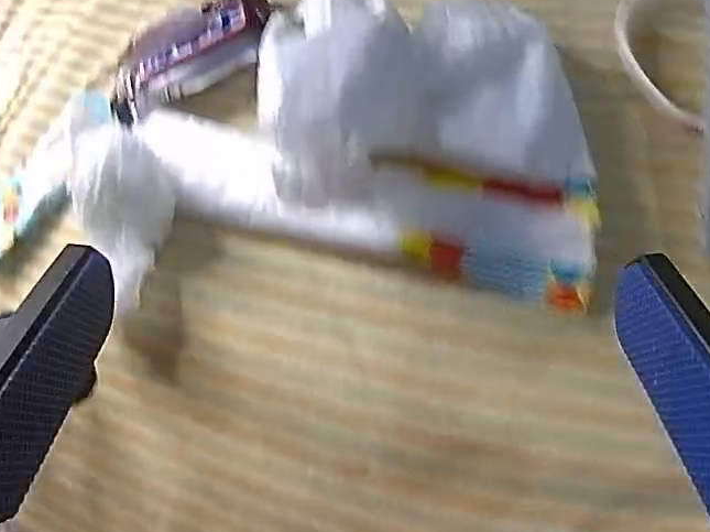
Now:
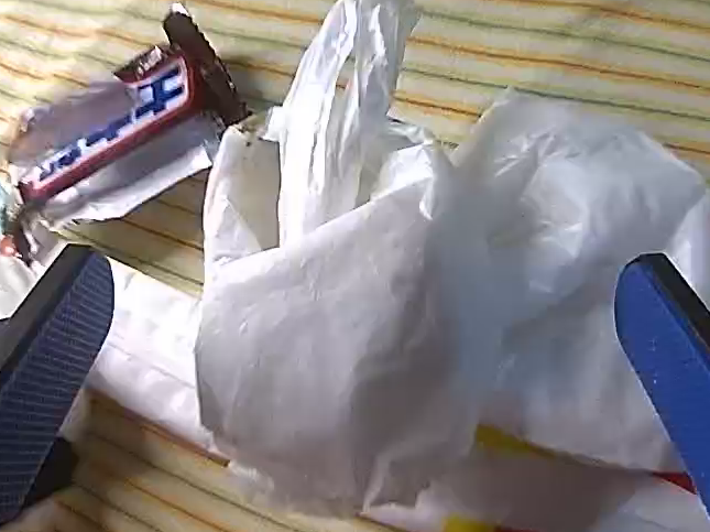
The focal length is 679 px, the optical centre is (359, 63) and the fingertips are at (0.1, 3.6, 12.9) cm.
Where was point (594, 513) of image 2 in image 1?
[500, 230]
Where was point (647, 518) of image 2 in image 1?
[537, 235]
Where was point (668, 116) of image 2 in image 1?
[535, 9]
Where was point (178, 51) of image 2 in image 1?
out of view
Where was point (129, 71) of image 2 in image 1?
[205, 6]
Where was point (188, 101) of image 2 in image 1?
[245, 24]
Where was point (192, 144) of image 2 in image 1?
[246, 47]
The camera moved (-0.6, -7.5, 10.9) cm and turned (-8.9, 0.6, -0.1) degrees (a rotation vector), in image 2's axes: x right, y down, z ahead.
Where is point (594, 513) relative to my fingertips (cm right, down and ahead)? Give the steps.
In image 1: (500, 230)
Lens distortion: too large to triangulate
Depth by eye ~ 11.4 cm
Right of the camera ~ 5.0 cm
Down from the camera ~ 9.5 cm
Offset = (right, down, depth) - fingertips = (5.0, 9.5, 11.4) - (0.1, 3.6, 12.9) = (4.9, 5.9, -1.5) cm
Between the fingers? no
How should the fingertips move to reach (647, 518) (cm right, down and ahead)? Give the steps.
In image 1: (537, 235)
Lens distortion: too large to triangulate
Depth by eye ~ 11.1 cm
Right of the camera ~ 6.2 cm
Down from the camera ~ 9.7 cm
Offset = (right, down, depth) - fingertips = (6.2, 9.7, 11.1) - (0.1, 3.6, 12.9) = (6.1, 6.1, -1.8) cm
Between the fingers? no
